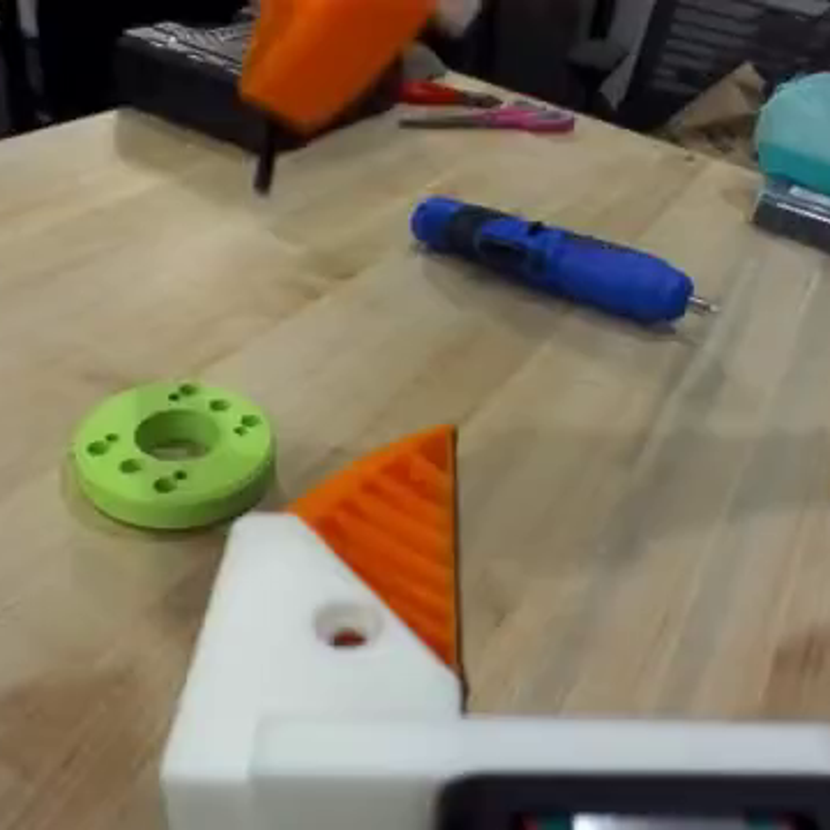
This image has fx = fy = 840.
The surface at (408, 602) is 183 millimetres above the table.
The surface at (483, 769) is 202 millimetres above the table.
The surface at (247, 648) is 188 millimetres above the table.
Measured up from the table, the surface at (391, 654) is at 190 millimetres.
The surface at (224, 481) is 20 millimetres above the table.
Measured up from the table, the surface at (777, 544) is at 0 millimetres.
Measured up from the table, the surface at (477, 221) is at 34 millimetres.
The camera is 280 millimetres above the table.
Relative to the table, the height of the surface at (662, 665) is 0 millimetres.
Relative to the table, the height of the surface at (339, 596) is 188 millimetres.
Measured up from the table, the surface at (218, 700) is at 189 millimetres.
